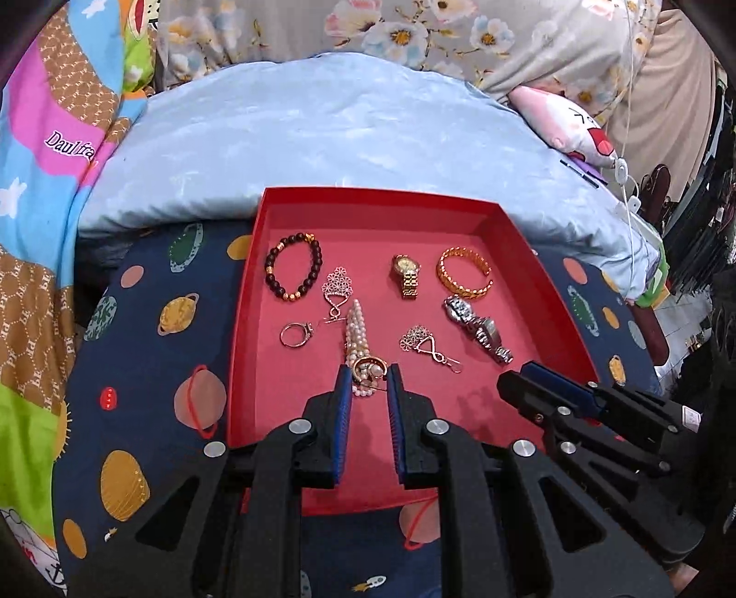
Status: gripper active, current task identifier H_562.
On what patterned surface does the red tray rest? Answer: On dark blue planet-patterned fabric
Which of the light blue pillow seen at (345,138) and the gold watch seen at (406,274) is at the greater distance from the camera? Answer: The light blue pillow
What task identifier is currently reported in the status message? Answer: The reported task identifier is H_562.
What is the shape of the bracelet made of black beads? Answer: The black beaded bracelet forms a rounded loop.
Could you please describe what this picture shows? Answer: A black gripper is positioned over a red tray holding assorted jewellery and watches, which rests on a bed with colourful patterned bedding.
